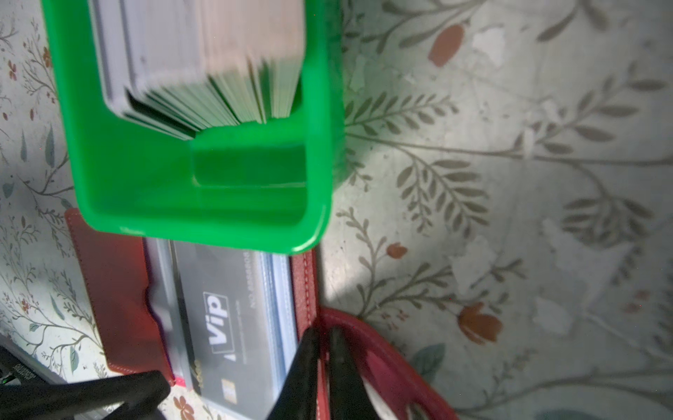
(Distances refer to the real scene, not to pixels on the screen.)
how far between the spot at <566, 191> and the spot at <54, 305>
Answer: 14.0 inches
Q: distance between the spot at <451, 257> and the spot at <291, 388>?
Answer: 2.3 inches
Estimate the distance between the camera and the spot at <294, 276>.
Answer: 3.7 inches
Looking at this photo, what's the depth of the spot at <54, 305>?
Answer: 8.4 inches
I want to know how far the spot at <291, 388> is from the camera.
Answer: 2.5 inches
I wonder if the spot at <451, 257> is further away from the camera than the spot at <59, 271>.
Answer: no
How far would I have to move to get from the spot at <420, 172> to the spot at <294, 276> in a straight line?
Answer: 2.3 inches
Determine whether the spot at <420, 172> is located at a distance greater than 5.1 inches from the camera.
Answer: no
